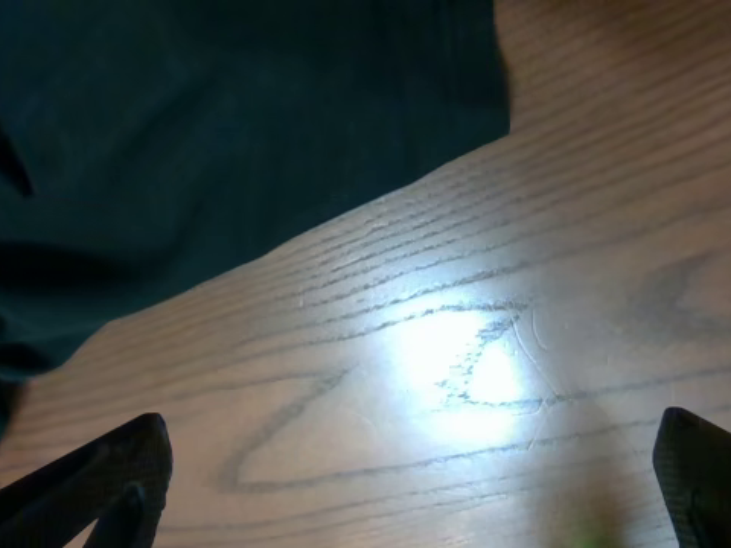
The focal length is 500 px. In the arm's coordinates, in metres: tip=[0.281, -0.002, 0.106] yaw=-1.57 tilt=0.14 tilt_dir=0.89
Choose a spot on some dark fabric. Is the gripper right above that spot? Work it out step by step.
Dark fabric: at (157, 130)
Where the gripper would land: (441, 258)
Gap right in the image ≈ -0.115 m
Gap up in the image ≈ 0.052 m
Image right, in the arm's axes = (cos(yaw), sin(yaw)) = (cos(-1.57), sin(-1.57)) = (0.001, -1.000)
Image up, in the arm's axes = (-sin(yaw), cos(yaw)) = (1.000, 0.001)
Move = gap right * image right + gap up * image up = -0.115 * (0.001, -1.000) + 0.052 * (1.000, 0.001) = (0.052, 0.115) m
Goal = tip + move = (0.281, -0.002) + (0.052, 0.115) = (0.333, 0.113) m
Length of the move = sqrt(0.052^2 + 0.115^2) = 0.126 m
Lined up (within 0.02 m)? 0.126 >= 0.02, so no
